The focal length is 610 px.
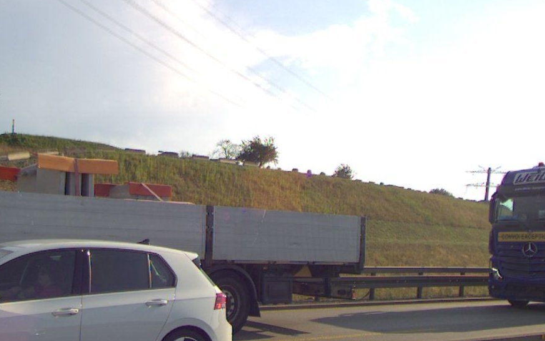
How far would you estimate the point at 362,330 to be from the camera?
414 inches

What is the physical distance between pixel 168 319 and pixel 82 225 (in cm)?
304

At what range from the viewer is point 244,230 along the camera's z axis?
9.86 m

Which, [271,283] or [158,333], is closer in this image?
[158,333]

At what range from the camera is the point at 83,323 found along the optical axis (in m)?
5.00

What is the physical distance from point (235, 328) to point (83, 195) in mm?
3193

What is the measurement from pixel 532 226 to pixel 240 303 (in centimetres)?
1278

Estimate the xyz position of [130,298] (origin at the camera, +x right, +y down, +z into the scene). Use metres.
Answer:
(-1.28, 1.11, 5.37)

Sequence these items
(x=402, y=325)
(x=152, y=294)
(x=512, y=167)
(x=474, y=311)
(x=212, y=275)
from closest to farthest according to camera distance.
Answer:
(x=152, y=294)
(x=212, y=275)
(x=402, y=325)
(x=474, y=311)
(x=512, y=167)

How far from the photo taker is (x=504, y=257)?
17433 millimetres

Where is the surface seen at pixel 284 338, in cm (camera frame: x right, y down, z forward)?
(18, 243, 925)

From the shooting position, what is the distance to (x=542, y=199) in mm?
18996

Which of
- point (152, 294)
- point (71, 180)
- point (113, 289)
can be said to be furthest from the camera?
point (71, 180)

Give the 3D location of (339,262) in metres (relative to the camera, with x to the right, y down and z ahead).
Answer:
(1.19, 1.64, 11.56)

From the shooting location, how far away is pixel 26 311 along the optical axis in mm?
4718

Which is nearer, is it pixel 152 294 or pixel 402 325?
pixel 152 294

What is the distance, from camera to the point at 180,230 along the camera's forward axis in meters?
9.01

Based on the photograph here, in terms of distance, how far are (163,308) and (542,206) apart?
15.9 metres

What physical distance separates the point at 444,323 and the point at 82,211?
7278mm

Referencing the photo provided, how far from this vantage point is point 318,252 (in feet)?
35.8

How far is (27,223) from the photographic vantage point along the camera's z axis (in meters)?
7.53

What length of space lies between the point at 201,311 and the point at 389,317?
24.8 feet

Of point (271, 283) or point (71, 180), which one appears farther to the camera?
point (271, 283)
